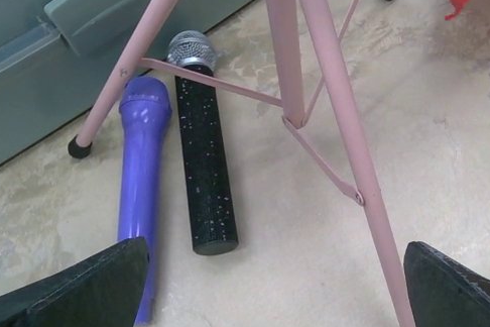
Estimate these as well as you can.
Q: Give the along-axis distance from the fingertip plane to the black silver-headed microphone near column 192, row 53. Give it in metres.
A: 0.30 m
Q: Give the along-axis distance from the fingertip plane to the purple microphone near column 144, row 106. Give it in metres.
A: 0.24 m
Q: Side offset from my fingertips to the purple microphone near column 144, row 106 (metres)?
A: Left: 0.14 m
Q: Would you say the black silver-headed microphone near column 192, row 53 is left or right of the gripper?
A: Left
